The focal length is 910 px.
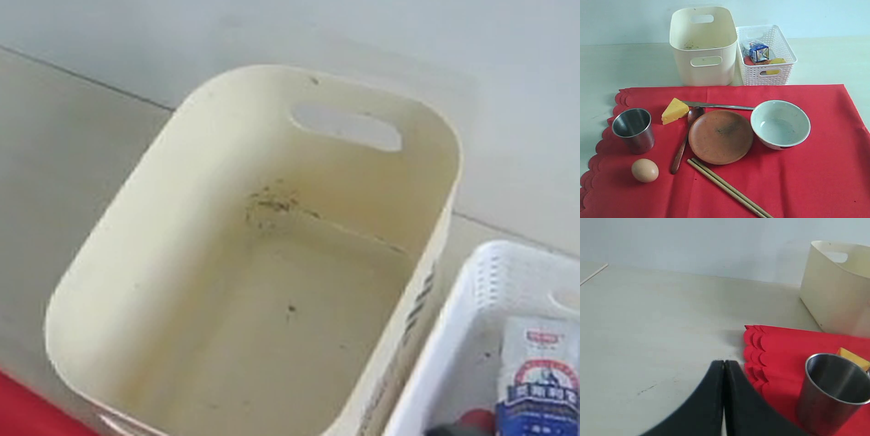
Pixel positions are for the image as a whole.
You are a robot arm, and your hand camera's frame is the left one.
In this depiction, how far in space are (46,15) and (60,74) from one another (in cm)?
6.6

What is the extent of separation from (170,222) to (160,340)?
8.5cm

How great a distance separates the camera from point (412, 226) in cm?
62.4

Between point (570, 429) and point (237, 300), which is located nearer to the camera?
point (570, 429)

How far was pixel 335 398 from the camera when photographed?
1.940 feet

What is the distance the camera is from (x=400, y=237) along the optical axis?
64.2cm

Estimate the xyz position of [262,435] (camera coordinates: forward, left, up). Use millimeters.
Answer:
(582, 18, -138)

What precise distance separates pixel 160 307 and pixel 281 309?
0.279 ft

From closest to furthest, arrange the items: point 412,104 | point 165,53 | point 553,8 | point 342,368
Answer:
point 553,8, point 412,104, point 342,368, point 165,53

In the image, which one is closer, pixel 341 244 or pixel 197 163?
pixel 197 163

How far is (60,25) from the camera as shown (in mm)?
750

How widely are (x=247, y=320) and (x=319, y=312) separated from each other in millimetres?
49

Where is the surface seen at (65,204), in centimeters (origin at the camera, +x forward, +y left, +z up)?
(71.5, 18.0, 1.1)

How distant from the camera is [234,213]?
2.160ft

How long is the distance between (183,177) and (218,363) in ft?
0.42

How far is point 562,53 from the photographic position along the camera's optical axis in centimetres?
50.7

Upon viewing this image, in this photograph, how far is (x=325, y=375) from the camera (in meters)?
0.60

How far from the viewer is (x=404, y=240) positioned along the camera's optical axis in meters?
0.64

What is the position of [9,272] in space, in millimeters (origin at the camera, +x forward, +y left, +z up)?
(683, 216, -42)

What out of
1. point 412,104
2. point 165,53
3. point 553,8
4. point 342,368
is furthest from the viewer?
point 165,53

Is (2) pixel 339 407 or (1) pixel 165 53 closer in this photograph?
(2) pixel 339 407

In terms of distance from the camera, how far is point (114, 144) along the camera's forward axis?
0.74 meters

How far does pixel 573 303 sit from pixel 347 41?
0.21 meters
